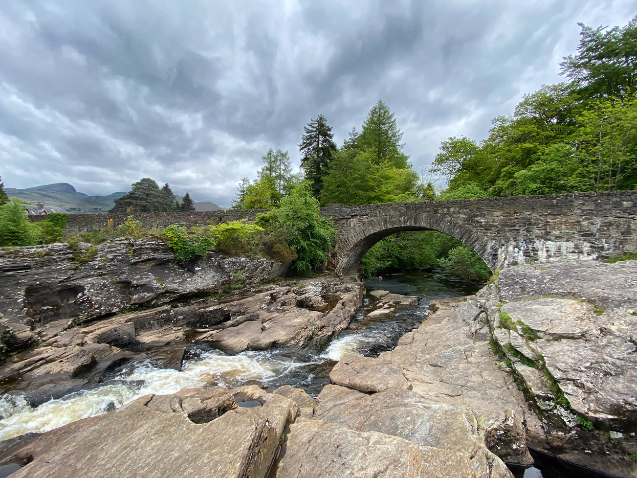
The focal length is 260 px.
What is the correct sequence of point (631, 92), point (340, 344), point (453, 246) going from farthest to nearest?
point (453, 246) → point (631, 92) → point (340, 344)

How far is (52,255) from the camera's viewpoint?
7.74 metres

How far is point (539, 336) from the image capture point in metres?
5.01

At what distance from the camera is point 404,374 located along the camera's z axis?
16.9 ft

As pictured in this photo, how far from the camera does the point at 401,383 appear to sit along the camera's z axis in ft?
15.7

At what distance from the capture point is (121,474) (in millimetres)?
2462

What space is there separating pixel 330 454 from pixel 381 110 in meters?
31.5

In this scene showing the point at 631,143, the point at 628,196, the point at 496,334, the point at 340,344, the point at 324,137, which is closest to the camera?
the point at 496,334

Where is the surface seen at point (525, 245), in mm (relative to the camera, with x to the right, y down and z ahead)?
(8851, 299, 11330)

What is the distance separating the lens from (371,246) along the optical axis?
1779cm

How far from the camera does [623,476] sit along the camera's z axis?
11.0ft

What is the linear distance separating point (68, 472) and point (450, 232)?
14.1 m

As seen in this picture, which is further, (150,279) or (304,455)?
(150,279)

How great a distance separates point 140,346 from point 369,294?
38.4 ft

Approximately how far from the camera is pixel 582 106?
17.3 metres

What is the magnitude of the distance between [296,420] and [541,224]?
1249 cm

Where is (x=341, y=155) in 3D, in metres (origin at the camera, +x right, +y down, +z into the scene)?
(2.11, -7.50, 23.79)

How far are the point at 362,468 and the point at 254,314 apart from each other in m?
7.27

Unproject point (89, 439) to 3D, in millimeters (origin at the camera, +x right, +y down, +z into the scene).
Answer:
(-2889, 2524, 3099)

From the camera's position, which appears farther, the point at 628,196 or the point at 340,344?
the point at 628,196

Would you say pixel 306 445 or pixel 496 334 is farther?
pixel 496 334

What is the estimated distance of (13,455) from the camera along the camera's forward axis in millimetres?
3257

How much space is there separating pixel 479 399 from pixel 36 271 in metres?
11.3
